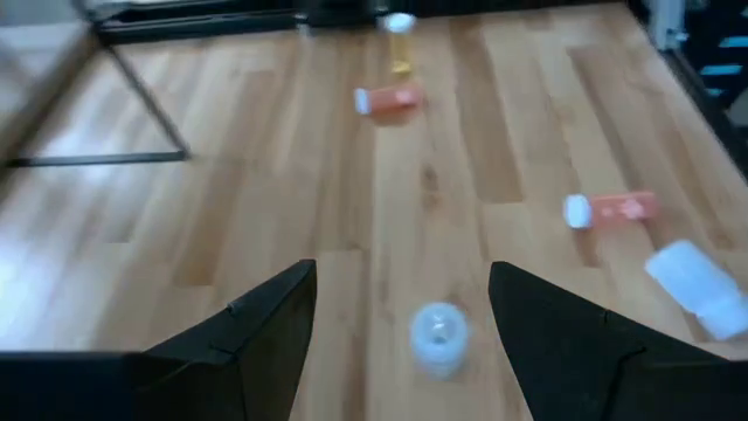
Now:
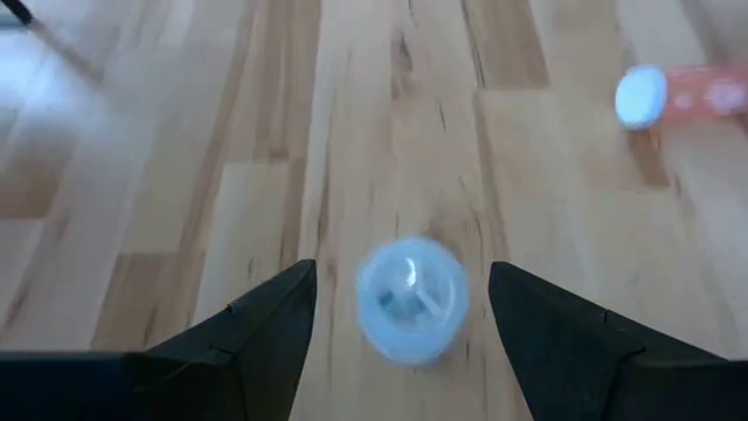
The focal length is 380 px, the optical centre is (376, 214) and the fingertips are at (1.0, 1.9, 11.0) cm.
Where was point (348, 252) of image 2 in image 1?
[402, 310]
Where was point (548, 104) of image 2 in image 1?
[525, 212]
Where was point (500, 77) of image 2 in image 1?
[493, 195]
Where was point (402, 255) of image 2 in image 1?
[435, 311]
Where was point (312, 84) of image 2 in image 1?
[372, 200]
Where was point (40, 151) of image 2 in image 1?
[203, 244]
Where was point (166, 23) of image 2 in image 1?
[274, 158]
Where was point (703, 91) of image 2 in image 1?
[618, 206]
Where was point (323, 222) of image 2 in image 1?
[385, 292]
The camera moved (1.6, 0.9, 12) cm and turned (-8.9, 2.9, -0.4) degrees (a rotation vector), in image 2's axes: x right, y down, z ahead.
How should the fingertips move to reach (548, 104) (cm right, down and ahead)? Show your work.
In image 1: (525, 212)
Lens distortion: small
With the camera's turn undone = (525, 212) rotated by (8.9, -2.9, 0.4) degrees = (505, 154)
Disparity in y = 154 - 104 = 50 px
Pixels from centre = 154 - 214 = -60 px
Depth = (focal length * move down - pixels from centre * move ahead) / disparity = (380 * 0.9 - (-60) * 12) / 50 = (342 - (-720)) / 50 = 1062 / 50 = 21.2 cm
Right of the camera = (x - centre x) * depth / focal length = (548 - 376) * 21.2 / 380 = 9.6 cm
Down from the camera = (y - centre y) * depth / focal length = (104 - 214) * 21.2 / 380 = -6.1 cm
From the fingertips = (right, down, depth) - fingertips = (9.6, -6.1, 21.2) - (1.0, 1.9, 11.0) = (8.6, -8.0, 10.2) cm
Would the fingertips close on that exact spot? no
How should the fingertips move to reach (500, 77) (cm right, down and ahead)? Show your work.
In image 1: (493, 195)
Lens distortion: small
With the camera's turn undone = (493, 195) rotated by (8.9, -2.9, 0.4) degrees = (475, 136)
Disparity in y = 136 - 77 = 59 px
Pixels from centre = 136 - 214 = -78 px
Depth = (focal length * move down - pixels from centre * move ahead) / disparity = (380 * 0.9 - (-78) * 12) / 59 = (342 - (-936)) / 59 = 1278 / 59 = 21.7 cm
Right of the camera = (x - centre x) * depth / focal length = (500 - 376) * 21.7 / 380 = 7.1 cm
Down from the camera = (y - centre y) * depth / focal length = (77 - 214) * 21.7 / 380 = -7.8 cm
From the fingertips = (right, down, depth) - fingertips = (7.1, -7.8, 21.7) - (1.0, 1.9, 11.0) = (6.1, -9.7, 10.7) cm
Would the fingertips close on that exact spot? no
